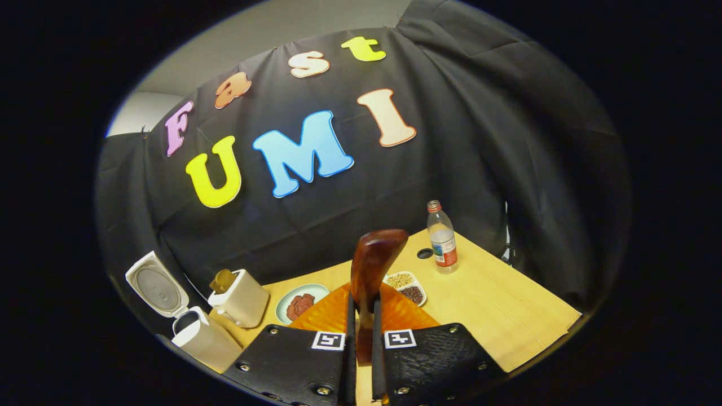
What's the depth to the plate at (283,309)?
0.47 metres
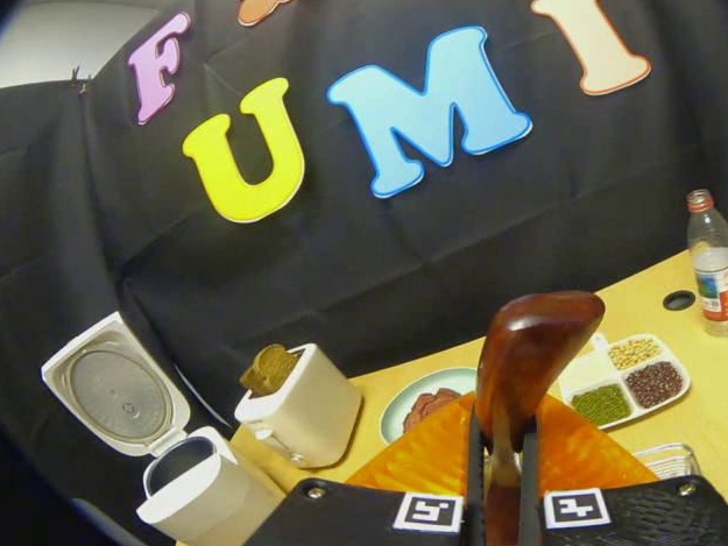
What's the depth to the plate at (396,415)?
0.61 metres
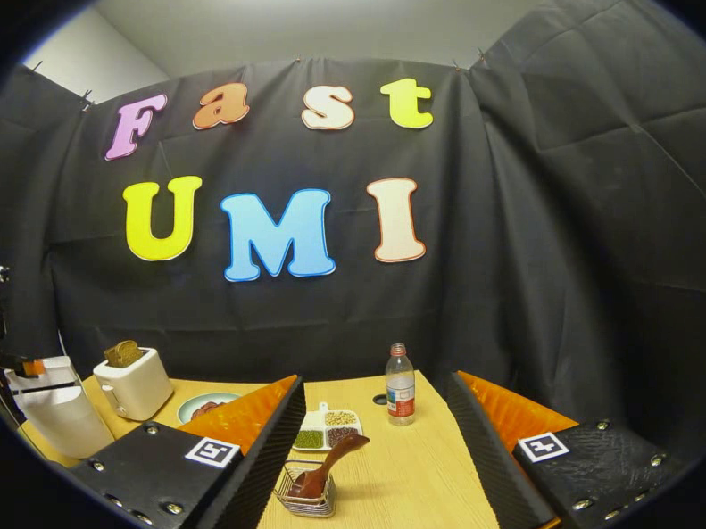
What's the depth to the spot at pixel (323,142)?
0.93 metres
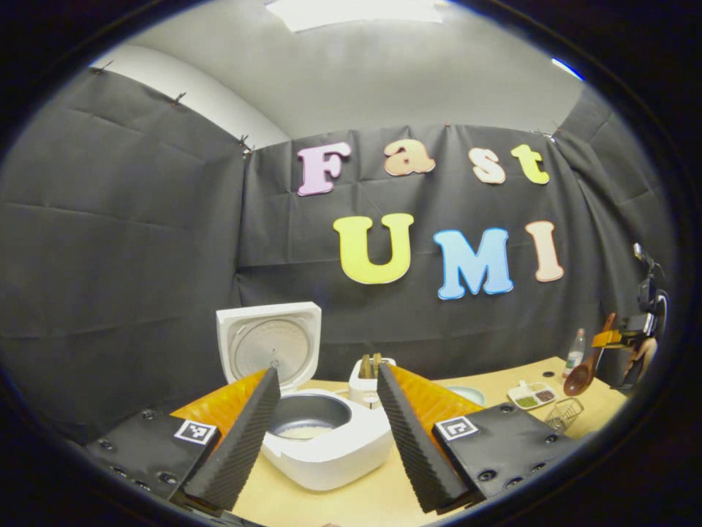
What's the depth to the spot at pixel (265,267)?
1.10 metres
